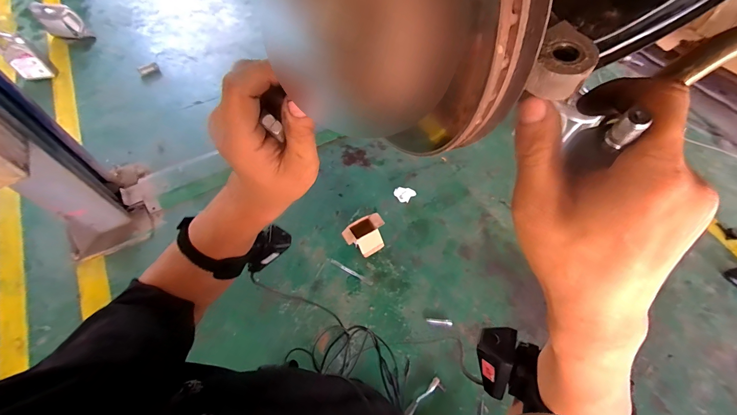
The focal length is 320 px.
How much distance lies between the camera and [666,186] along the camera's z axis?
0.144 meters

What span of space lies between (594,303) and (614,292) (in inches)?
0.46

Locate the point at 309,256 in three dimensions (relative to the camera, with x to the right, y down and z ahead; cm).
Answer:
(-29.7, 24.8, 159.6)

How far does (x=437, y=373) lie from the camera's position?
4.435 ft

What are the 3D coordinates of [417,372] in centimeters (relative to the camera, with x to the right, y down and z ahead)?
(21.4, 71.9, 138.0)

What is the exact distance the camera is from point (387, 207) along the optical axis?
1773 millimetres

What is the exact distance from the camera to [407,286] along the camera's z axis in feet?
5.158

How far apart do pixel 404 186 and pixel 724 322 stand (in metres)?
1.724

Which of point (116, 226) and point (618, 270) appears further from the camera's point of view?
point (116, 226)

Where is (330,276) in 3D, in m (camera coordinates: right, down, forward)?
(-0.187, 0.340, 1.560)

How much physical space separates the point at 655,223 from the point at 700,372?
6.723 feet

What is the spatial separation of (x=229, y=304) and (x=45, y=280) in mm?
878

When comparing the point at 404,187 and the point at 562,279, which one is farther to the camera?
the point at 404,187

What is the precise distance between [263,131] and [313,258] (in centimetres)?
141.7

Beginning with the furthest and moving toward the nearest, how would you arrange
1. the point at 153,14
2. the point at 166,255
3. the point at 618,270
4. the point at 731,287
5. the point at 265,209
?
1. the point at 153,14
2. the point at 731,287
3. the point at 166,255
4. the point at 265,209
5. the point at 618,270

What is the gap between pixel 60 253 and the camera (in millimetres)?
1455

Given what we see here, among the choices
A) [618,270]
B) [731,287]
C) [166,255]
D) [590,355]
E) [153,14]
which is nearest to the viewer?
[618,270]

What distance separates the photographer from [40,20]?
184.0 cm

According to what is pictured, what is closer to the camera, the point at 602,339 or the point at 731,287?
the point at 602,339

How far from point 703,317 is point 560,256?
2.274 meters

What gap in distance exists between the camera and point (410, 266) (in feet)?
5.363

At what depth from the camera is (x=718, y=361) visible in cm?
147.8

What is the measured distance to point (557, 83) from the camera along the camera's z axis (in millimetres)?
158
